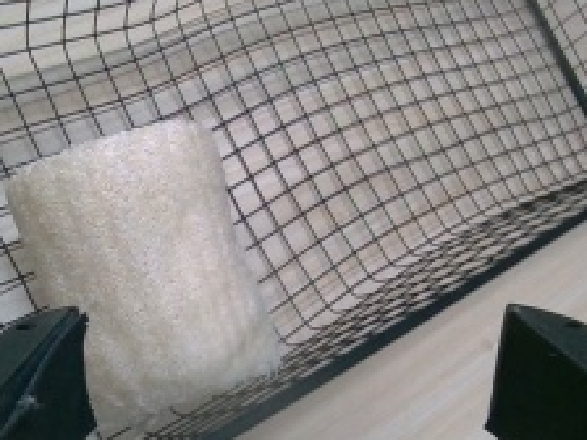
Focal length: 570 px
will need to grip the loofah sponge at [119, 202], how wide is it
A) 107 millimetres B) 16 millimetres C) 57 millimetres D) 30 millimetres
C) 57 millimetres
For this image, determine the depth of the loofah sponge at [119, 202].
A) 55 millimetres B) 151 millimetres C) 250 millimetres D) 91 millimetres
B) 151 millimetres
